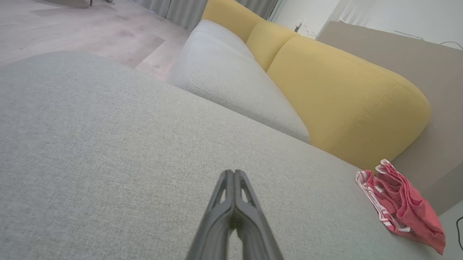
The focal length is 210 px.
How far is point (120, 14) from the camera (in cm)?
209.7
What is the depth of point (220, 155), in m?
0.315
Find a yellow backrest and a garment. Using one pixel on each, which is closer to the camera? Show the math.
Yellow backrest: pixel (362, 108), depth ≈ 72.5 cm
Garment: pixel (407, 215), depth ≈ 38.9 cm
Compare the depths: 38.9 < 72.5
Answer: garment
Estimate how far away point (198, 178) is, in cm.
25.9
